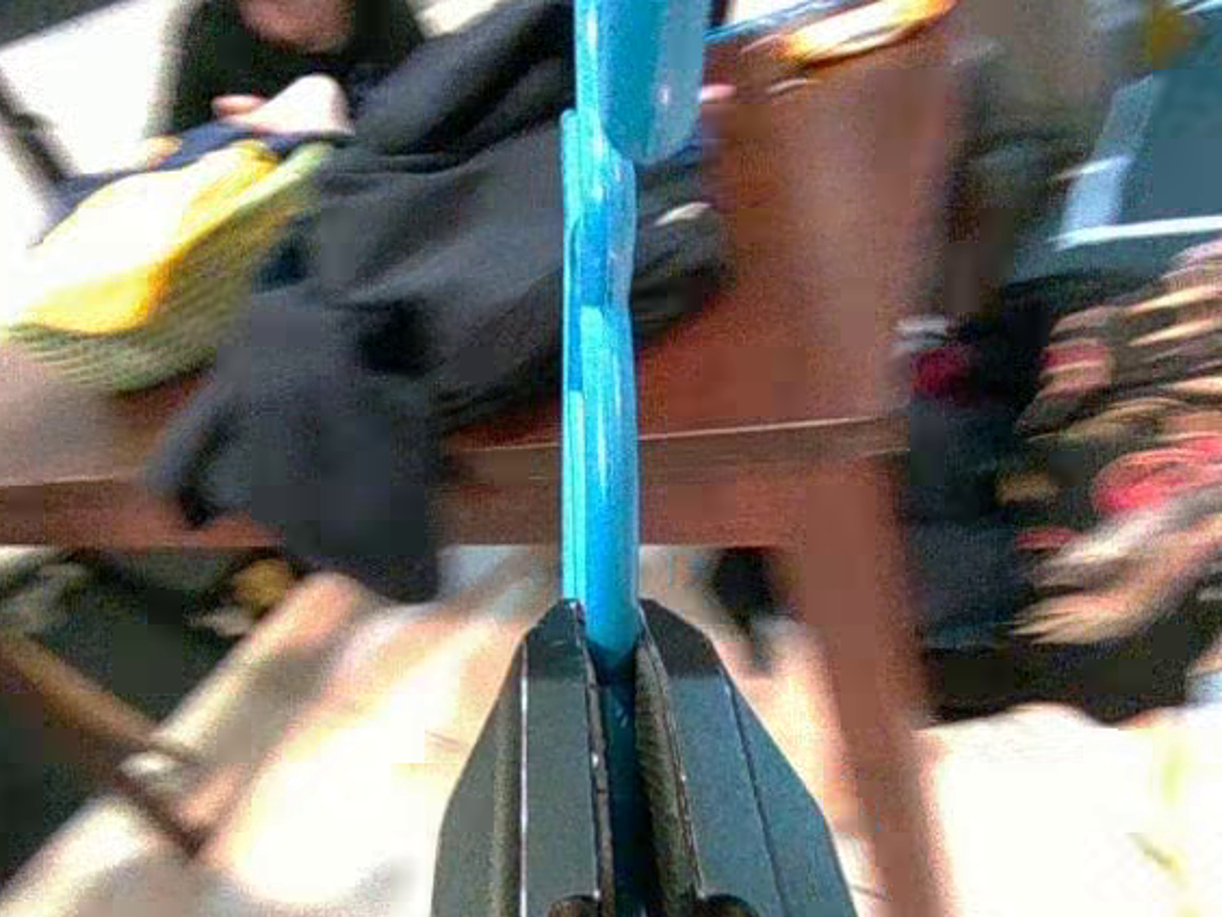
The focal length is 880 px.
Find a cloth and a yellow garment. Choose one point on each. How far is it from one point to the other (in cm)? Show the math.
Cloth: pixel (421, 326), depth ≈ 36.8 cm
Yellow garment: pixel (102, 269), depth ≈ 53.0 cm
Gap in the image plane ≈ 22.5 cm
Depth gap = 53.0 − 36.8 = 16.2 cm
Distance = √(gap in the image plane² + depth gap²) = √(22.5² + 16.2²) = 27.7 cm
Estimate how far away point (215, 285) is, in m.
0.546
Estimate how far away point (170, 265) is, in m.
0.523
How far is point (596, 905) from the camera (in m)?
0.066
